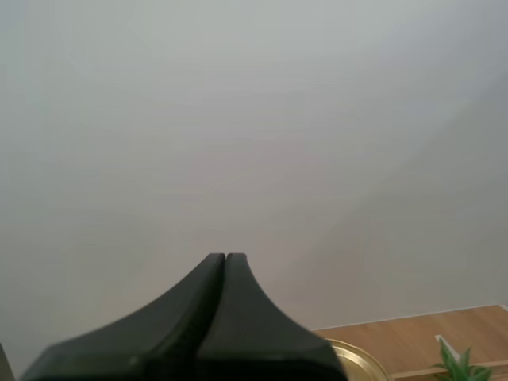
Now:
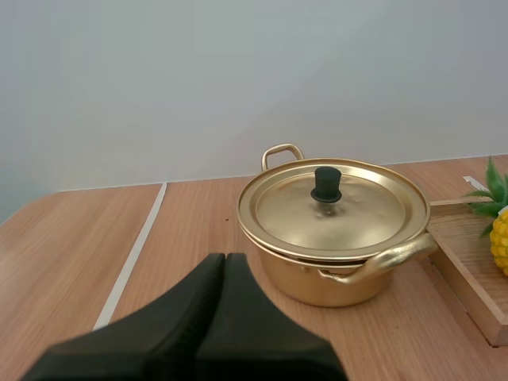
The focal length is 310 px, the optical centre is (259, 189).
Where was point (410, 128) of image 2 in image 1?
[387, 294]
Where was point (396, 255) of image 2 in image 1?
out of view
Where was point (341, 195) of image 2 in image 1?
out of view
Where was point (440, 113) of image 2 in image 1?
[408, 282]
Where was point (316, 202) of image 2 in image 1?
out of view
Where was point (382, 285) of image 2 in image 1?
out of view
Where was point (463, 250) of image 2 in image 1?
out of view
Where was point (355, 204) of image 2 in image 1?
out of view
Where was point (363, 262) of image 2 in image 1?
out of view
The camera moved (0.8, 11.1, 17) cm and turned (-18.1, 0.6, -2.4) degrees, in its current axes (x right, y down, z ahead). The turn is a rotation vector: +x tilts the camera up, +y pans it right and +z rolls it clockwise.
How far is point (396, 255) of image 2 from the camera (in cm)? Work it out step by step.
Same point in image 1: out of view, so can't triangulate
Depth by eye ≈ 19.9 cm
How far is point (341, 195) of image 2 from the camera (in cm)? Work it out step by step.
Same point in image 1: out of view, so can't triangulate
Depth by eye ≈ 28.2 cm
